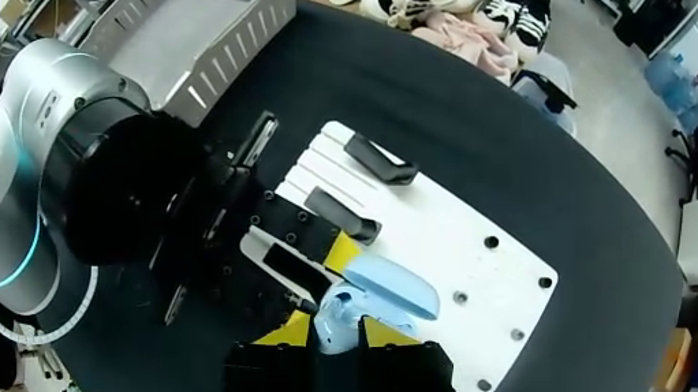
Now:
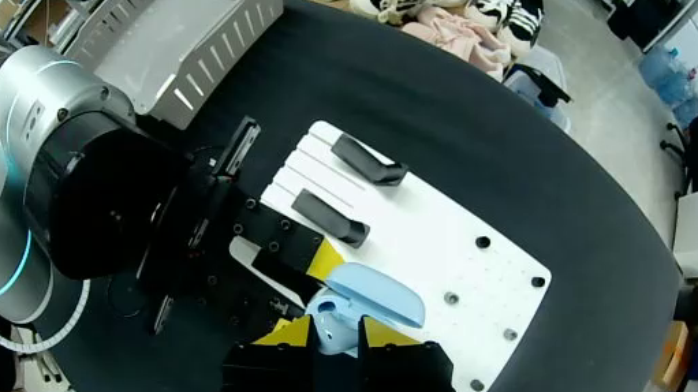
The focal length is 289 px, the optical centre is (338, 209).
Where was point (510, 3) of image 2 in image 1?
[517, 9]
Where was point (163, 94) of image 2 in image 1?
[177, 91]
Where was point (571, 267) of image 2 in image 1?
[577, 269]
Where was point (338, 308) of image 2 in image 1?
[353, 299]
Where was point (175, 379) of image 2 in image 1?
[180, 375]
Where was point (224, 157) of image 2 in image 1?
[243, 150]
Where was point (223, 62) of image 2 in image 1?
[236, 61]
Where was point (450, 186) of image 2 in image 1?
[459, 187]
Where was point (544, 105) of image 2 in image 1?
[551, 112]
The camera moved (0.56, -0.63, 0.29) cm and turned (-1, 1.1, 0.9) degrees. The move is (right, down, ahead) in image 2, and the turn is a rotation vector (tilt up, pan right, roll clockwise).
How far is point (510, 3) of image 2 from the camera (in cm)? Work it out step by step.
In image 1: (517, 9)
Lens distortion: too large to triangulate
Depth by eye ≈ 51.3 cm
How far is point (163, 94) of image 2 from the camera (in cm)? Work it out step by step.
In image 1: (177, 91)
Lens distortion: too large to triangulate
Depth by eye ≈ 22.7 cm
